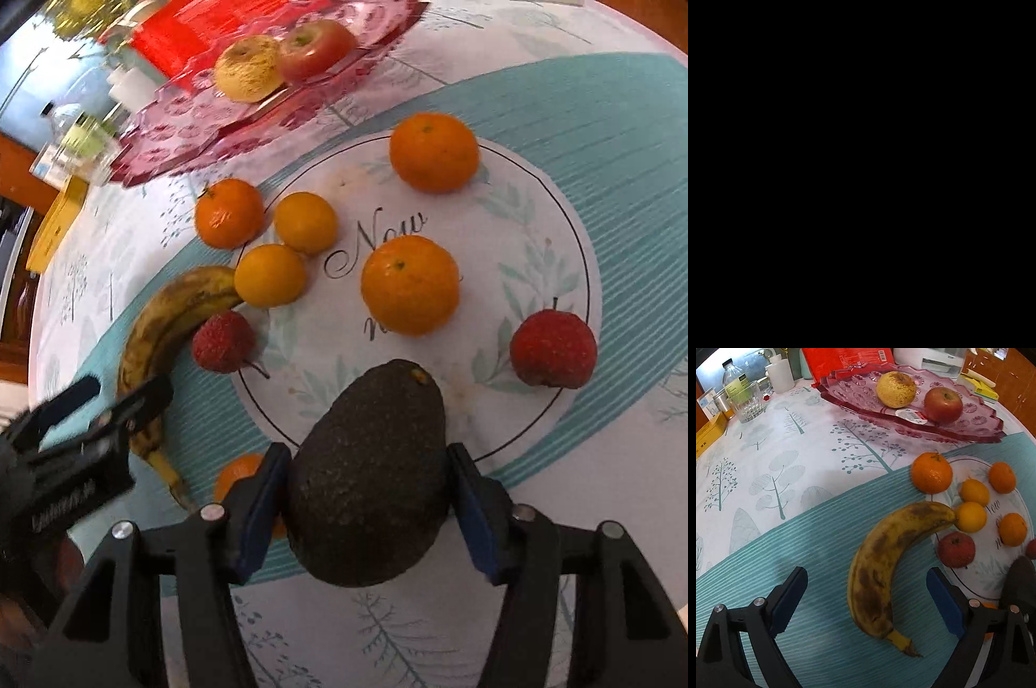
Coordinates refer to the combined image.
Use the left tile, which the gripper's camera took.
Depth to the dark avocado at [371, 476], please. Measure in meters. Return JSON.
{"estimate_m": 0.085}

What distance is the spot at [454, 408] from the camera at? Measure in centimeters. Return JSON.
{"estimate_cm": 12.8}

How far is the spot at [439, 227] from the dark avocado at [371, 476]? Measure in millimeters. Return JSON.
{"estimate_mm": 122}

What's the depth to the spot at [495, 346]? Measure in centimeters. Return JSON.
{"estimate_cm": 12.8}

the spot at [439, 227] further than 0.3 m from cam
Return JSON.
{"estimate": false}

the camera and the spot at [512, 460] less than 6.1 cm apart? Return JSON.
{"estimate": false}

